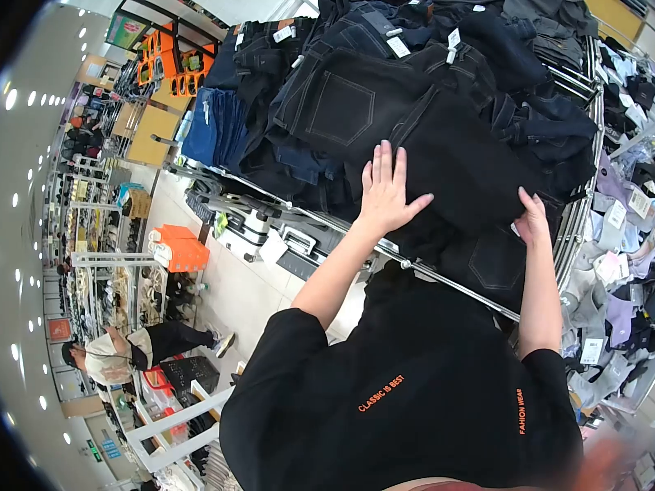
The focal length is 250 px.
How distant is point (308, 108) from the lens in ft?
1.75

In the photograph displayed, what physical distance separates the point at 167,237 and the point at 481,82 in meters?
2.60

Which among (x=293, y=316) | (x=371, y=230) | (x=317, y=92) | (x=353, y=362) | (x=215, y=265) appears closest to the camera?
(x=353, y=362)

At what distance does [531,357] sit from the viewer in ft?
0.93

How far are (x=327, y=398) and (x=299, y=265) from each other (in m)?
0.85

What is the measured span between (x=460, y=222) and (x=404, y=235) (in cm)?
15.5

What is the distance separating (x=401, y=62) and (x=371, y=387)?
23.44 inches

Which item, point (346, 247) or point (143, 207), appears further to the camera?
point (143, 207)

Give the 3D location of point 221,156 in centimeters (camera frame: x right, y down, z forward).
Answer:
(-45.3, -36.8, 94.8)

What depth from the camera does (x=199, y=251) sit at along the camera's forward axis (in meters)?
2.14

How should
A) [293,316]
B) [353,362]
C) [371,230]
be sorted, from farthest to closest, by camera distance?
[371,230] → [293,316] → [353,362]

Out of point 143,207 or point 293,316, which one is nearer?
point 293,316

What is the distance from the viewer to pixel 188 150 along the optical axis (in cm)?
96.6

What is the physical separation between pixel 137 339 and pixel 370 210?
1.95 metres

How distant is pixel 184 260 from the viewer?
1.97 meters

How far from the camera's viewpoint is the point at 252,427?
17.2cm

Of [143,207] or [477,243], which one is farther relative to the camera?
[143,207]

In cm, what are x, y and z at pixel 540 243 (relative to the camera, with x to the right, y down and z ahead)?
(42.5, -0.3, 37.2)

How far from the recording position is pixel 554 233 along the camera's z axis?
455mm

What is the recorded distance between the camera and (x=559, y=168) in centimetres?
43.3

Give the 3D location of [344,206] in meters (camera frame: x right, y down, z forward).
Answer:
(0.052, -0.117, 0.757)

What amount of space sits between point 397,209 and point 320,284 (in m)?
0.19

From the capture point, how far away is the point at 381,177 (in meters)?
0.46
